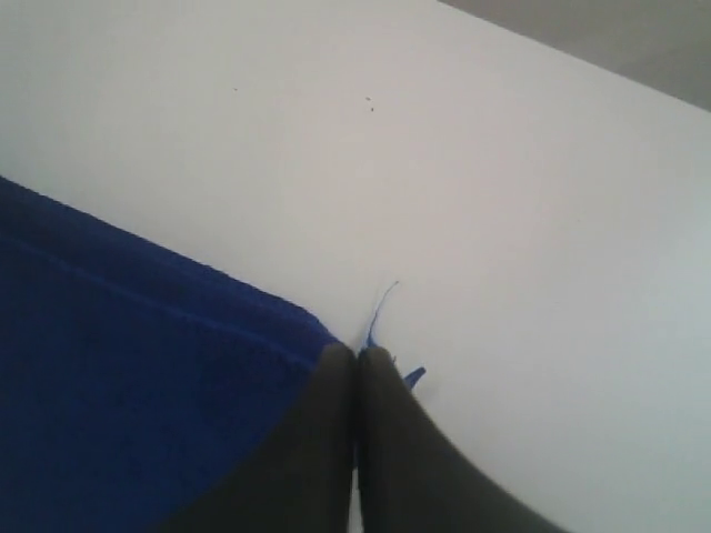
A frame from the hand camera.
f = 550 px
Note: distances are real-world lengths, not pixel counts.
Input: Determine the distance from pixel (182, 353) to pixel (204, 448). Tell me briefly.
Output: The Euclidean distance from pixel (182, 353) to pixel (204, 448) measures 3.2 centimeters.
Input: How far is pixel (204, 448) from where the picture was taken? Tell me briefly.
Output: The distance between the lens and pixel (204, 448) is 17.4 centimeters.
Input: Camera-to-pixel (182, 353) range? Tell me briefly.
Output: Looking through the camera, pixel (182, 353) is about 18.7 centimeters away.
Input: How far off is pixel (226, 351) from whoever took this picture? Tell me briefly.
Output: Pixel (226, 351) is at a depth of 19.0 centimeters.
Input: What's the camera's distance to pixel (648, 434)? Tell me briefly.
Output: Pixel (648, 434) sits 21.1 centimeters from the camera.
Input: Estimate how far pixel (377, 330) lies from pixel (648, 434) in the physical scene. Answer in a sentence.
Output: Measured in 3D, the distance from pixel (648, 434) to pixel (377, 330) is 11.1 centimeters.
